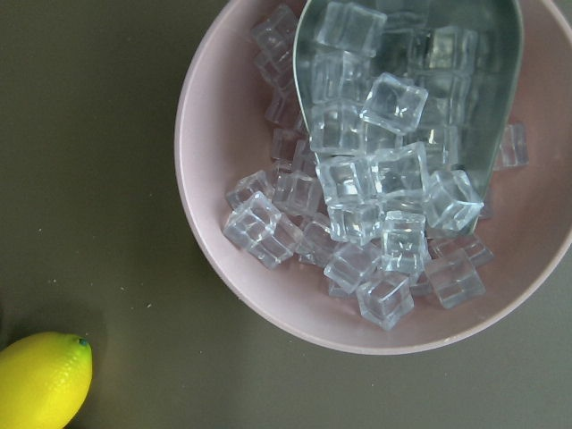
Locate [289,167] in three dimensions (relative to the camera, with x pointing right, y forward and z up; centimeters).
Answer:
(0.1, 26.5, 2.9)

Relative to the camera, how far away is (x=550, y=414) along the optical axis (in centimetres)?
31.1

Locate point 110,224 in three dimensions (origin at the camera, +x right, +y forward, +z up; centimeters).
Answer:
(-13.1, 30.6, -0.9)

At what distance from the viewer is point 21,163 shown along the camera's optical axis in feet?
0.993

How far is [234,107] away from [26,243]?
0.198 m

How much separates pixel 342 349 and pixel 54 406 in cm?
19.6

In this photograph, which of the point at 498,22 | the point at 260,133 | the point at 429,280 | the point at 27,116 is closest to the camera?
the point at 498,22

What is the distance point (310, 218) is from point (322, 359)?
128mm

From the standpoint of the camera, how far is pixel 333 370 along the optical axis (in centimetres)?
31.3

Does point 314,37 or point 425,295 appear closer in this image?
point 314,37

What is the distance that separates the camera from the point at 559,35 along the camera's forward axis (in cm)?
18.9

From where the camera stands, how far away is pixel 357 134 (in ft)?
0.678

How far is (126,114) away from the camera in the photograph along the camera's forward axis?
296 millimetres

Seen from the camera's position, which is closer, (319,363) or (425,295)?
(425,295)

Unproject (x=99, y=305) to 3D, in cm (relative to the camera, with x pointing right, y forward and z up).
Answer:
(-14.2, 31.3, -7.0)

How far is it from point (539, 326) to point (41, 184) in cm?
38.1

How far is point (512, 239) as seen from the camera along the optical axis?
231mm

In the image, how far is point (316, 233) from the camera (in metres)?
0.242

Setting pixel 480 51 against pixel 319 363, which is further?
pixel 319 363

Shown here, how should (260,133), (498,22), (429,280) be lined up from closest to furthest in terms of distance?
(498,22) → (429,280) → (260,133)

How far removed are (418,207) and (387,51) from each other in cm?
7.9

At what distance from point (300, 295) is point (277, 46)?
0.461 ft

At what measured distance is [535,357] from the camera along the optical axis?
30.6cm
